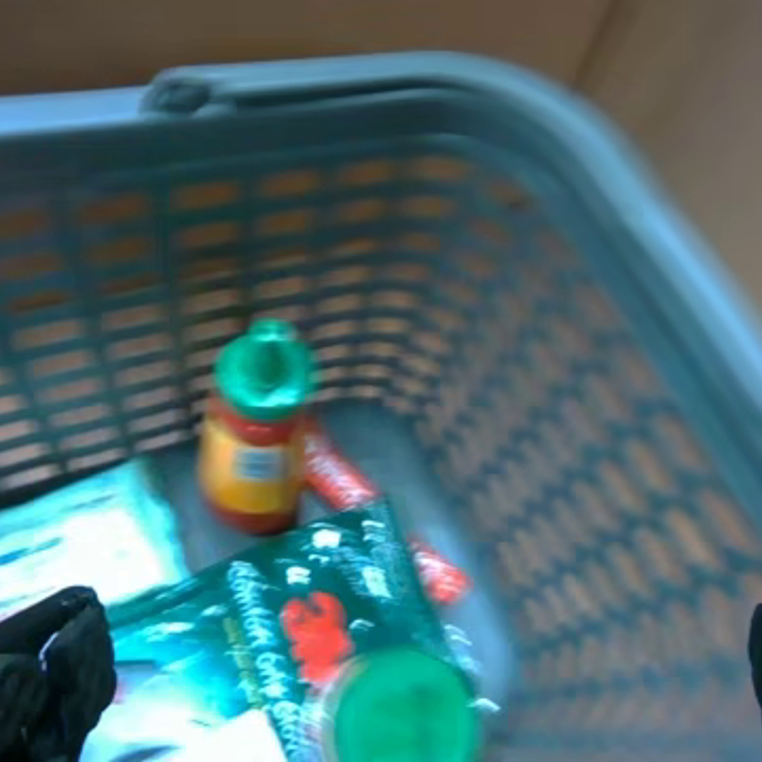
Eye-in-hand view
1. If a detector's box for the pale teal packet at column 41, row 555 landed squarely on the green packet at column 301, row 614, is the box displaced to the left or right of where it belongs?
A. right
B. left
A.
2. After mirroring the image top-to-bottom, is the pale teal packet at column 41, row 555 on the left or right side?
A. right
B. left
B.
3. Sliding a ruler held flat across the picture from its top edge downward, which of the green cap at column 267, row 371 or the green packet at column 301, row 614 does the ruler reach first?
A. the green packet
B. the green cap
B.
